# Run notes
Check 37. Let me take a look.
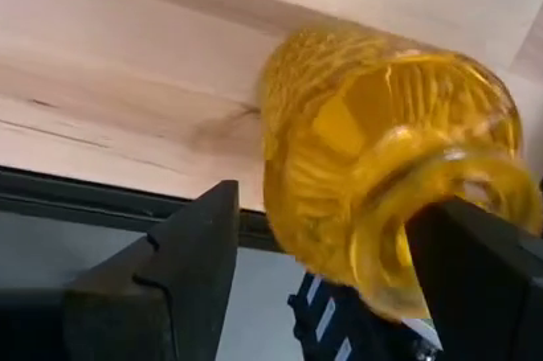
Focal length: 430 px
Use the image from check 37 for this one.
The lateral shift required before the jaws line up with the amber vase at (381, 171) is 10 mm to the right.
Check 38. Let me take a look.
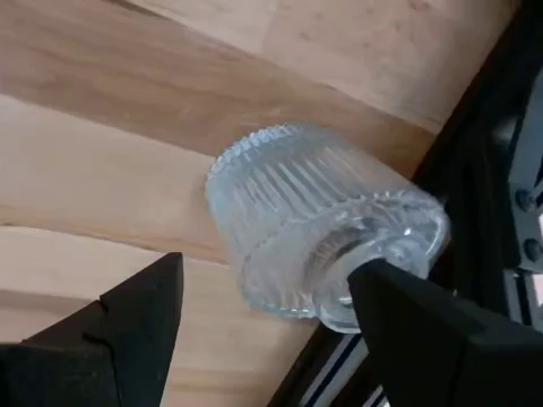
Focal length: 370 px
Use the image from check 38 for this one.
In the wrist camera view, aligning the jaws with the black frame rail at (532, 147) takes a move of 117 mm to the right and 24 mm up.
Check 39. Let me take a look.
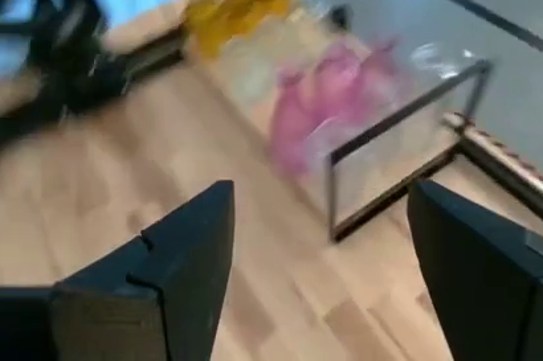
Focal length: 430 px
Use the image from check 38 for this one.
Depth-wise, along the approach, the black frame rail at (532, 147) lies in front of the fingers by 59 mm.
